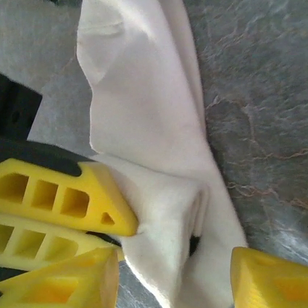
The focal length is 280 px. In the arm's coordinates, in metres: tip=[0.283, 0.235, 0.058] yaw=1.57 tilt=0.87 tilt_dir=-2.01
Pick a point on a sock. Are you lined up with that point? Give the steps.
Sock: at (149, 113)
Going straight down, the gripper lands at: (237, 231)
Error right in the image ≈ -0.047 m
Error up in the image ≈ 0.049 m
Image right, in the arm's axes = (cos(yaw), sin(yaw)) = (cos(1.57), sin(1.57)) = (0.001, 1.000)
Image up, in the arm's axes = (-sin(yaw), cos(yaw)) = (-1.000, 0.001)
Move = error right × image right + error up × image up = -0.047 × (0.001, 1.000) + 0.049 × (-1.000, 0.001) = (-0.049, -0.047) m
New position = tip + move = (0.283, 0.235) + (-0.049, -0.047) = (0.234, 0.188) m
Length of the move = √((-0.049)² + (-0.047)²) = 0.068 m
Lined up (within 0.02 m)? 0.068 ≥ 0.02, so no
